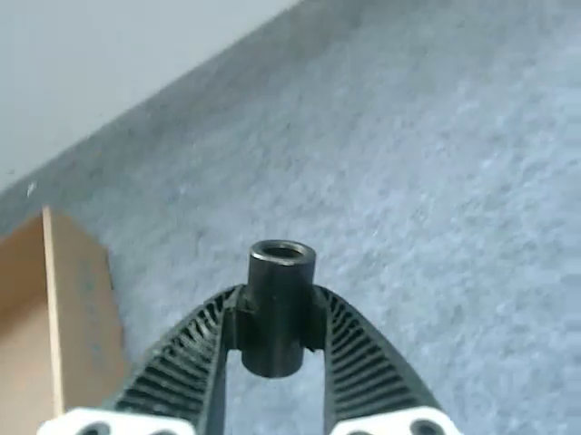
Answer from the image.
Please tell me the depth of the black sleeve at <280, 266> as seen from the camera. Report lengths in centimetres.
10 cm
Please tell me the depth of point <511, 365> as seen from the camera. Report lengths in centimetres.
16 cm
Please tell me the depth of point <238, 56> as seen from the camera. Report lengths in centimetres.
39 cm
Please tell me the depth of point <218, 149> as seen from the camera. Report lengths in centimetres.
32 cm
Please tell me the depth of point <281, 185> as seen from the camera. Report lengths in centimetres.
27 cm
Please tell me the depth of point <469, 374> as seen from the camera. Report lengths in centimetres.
17 cm
